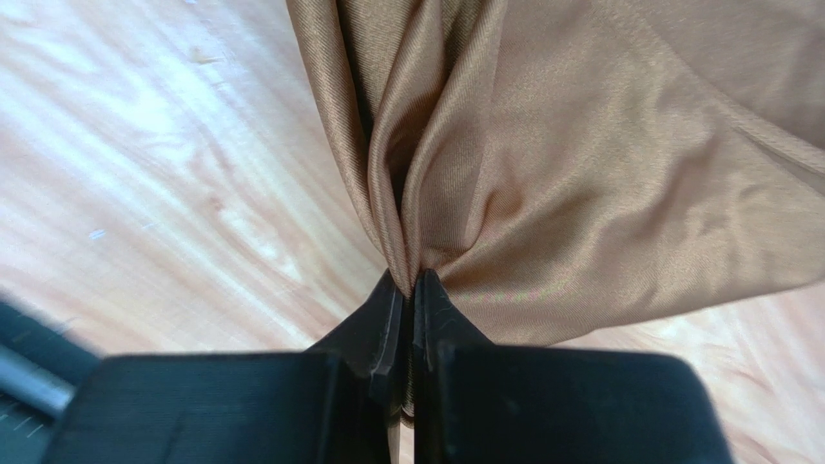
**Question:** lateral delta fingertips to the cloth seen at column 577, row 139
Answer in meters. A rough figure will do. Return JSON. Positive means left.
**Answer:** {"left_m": -0.06}

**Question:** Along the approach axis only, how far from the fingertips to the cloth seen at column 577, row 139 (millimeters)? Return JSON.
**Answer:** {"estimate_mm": 44}

